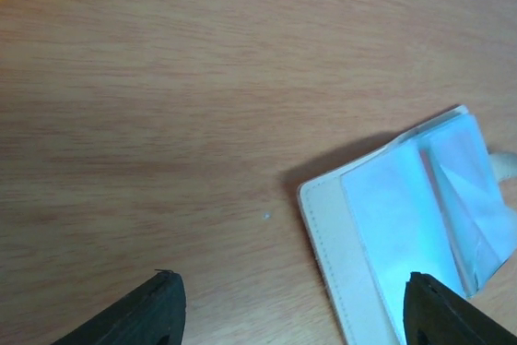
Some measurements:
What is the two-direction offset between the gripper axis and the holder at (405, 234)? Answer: right: 2.2 inches, down: 1.5 inches
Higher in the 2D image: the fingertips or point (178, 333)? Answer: the fingertips
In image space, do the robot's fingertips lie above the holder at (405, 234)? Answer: no
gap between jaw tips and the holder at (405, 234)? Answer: 4.0 inches
